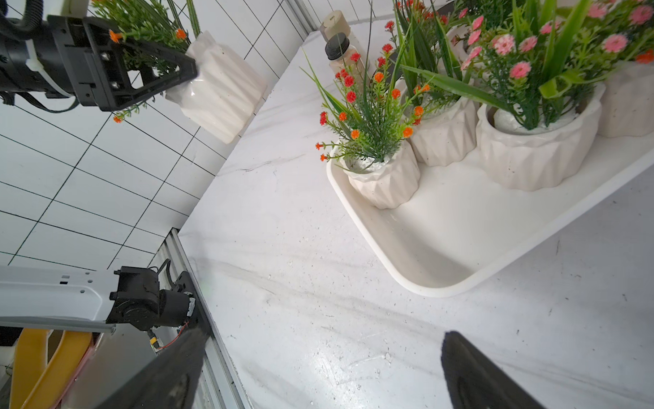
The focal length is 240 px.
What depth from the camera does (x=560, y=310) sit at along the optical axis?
220 millimetres

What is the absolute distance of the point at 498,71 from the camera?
0.193 metres

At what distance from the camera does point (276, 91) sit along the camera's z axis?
0.723 meters

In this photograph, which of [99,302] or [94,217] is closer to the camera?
[99,302]

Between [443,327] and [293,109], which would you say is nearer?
[443,327]

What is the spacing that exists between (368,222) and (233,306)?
308 millimetres

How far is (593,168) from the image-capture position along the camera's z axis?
9.70 inches

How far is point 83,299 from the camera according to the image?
366mm

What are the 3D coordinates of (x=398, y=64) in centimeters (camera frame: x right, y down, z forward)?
(7.1, -13.0, 24.4)

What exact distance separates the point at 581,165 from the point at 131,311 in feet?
2.104

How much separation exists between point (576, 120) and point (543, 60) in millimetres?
62

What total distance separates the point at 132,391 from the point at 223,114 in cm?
24.9

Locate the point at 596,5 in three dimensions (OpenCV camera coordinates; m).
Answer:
(0.167, -0.115, 0.155)

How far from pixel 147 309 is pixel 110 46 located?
386 millimetres

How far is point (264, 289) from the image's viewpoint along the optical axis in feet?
1.387

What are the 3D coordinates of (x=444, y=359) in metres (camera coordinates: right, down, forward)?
(0.046, 0.057, 0.096)

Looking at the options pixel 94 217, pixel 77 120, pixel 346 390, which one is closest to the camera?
pixel 346 390

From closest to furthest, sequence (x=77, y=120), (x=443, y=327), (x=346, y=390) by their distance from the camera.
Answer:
(x=443, y=327)
(x=346, y=390)
(x=77, y=120)

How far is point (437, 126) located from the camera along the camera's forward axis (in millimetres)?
281

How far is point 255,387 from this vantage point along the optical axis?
1.159ft

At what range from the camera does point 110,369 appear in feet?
1.945

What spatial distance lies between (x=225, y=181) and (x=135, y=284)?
0.313 meters

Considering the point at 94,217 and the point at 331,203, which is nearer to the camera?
the point at 331,203
